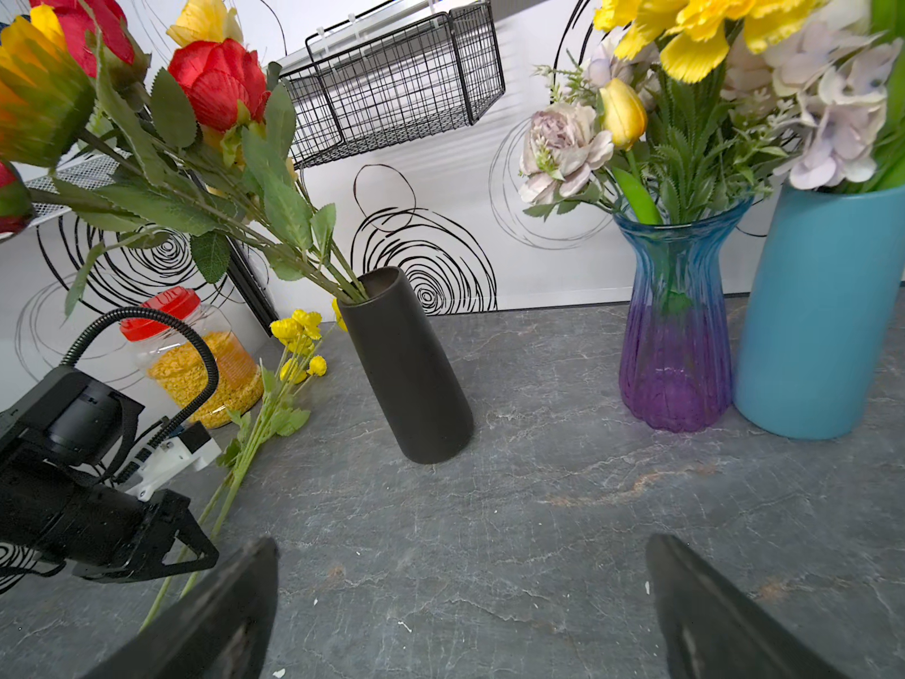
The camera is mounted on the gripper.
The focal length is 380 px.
> In the camera's view, shifting the gripper which way, right or left, would widen the sideways gap to the teal vase located at (827, 281)?
A: left B: right
A
> To get the black vase located at (404, 361) sliding away from the teal vase located at (827, 281), which side of it do I hit, left or right, camera view?
A: right B: left
A
